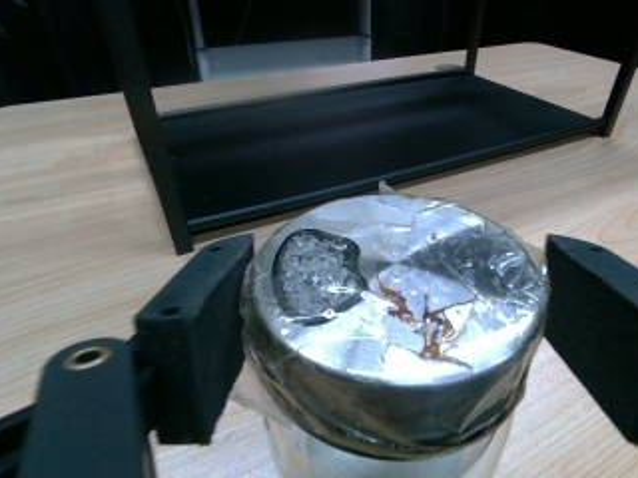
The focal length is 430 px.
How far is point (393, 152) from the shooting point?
31.4 centimetres

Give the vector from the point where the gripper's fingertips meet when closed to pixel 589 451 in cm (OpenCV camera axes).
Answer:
(7.0, 6.3, 2.3)

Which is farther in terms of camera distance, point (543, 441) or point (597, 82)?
point (597, 82)

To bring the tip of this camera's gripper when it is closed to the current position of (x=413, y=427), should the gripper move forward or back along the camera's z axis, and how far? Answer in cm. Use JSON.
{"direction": "back", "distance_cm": 5.1}

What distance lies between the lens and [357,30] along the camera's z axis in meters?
1.691

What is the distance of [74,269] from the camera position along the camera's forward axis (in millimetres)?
226

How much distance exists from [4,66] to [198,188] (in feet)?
4.830

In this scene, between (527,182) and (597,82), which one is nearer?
(527,182)

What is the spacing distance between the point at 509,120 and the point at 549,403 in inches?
11.00

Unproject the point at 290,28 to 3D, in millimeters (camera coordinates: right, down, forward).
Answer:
(-104, -780, 1617)

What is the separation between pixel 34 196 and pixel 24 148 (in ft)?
0.287

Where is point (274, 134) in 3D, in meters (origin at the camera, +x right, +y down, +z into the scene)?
(-0.035, -0.083, 0.346)

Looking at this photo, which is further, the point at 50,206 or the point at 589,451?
the point at 50,206

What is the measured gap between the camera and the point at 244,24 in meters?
1.566

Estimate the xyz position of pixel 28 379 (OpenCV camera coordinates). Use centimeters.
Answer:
(-11.0, 5.4, 17.3)

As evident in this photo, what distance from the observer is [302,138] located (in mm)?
341

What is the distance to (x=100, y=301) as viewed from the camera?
207mm

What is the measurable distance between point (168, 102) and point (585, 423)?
0.416 m

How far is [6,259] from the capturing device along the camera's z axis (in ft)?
0.765

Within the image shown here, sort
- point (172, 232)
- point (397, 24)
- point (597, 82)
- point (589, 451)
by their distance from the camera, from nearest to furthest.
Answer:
point (589, 451) < point (172, 232) < point (597, 82) < point (397, 24)

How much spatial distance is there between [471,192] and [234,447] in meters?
0.205

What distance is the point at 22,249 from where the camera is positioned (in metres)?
0.240

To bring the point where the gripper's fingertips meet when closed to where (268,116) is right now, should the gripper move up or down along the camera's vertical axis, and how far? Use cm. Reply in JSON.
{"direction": "up", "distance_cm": 11.4}

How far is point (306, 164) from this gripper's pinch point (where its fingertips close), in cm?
20.0

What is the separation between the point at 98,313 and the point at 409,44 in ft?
6.275

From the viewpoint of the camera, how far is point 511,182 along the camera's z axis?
11.13 inches

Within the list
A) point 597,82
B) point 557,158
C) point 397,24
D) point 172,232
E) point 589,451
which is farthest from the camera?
point 397,24
